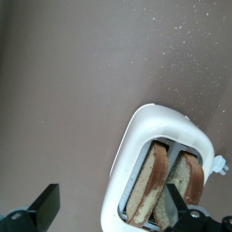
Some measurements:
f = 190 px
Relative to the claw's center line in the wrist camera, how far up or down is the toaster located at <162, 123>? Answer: Up 47mm
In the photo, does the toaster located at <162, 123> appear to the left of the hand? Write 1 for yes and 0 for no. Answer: 0
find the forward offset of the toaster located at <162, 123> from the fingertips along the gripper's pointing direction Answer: 95mm
